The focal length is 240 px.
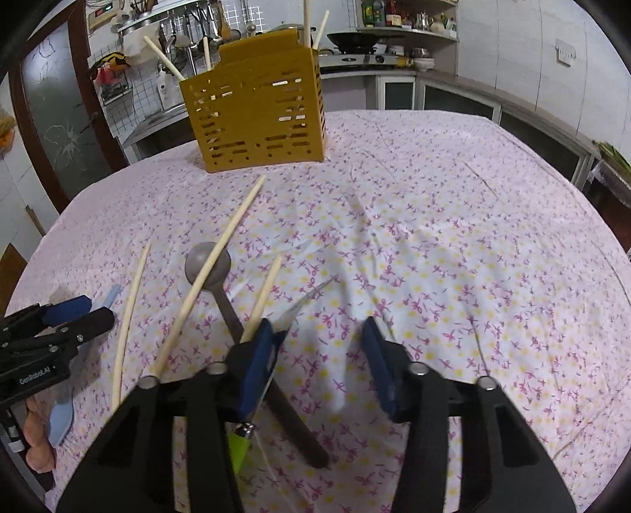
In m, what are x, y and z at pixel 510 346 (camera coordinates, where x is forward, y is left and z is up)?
(0.102, -0.114, -0.051)

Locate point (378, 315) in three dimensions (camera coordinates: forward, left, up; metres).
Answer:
(0.130, -0.035, -0.032)

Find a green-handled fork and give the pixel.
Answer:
(240, 448)

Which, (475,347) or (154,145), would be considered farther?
(154,145)

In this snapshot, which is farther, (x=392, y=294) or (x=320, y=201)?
(x=320, y=201)

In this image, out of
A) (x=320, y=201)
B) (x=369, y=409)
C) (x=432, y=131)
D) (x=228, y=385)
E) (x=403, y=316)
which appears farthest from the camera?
(x=432, y=131)

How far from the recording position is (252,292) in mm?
150

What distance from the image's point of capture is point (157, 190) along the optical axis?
0.878ft

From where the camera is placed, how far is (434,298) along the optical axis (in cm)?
13.2

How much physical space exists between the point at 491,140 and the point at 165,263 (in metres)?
0.47

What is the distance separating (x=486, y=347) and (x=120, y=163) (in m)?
1.71

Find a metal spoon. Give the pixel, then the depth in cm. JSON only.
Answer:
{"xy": [221, 292], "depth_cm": 14.7}

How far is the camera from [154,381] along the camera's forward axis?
6.2cm

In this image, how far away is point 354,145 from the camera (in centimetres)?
27.6

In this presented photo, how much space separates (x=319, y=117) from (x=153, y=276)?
0.22 metres

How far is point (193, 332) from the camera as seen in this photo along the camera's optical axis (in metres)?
0.13

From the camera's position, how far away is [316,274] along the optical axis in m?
0.15

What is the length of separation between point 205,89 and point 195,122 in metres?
0.04

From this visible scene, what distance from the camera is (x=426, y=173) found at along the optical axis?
0.22m
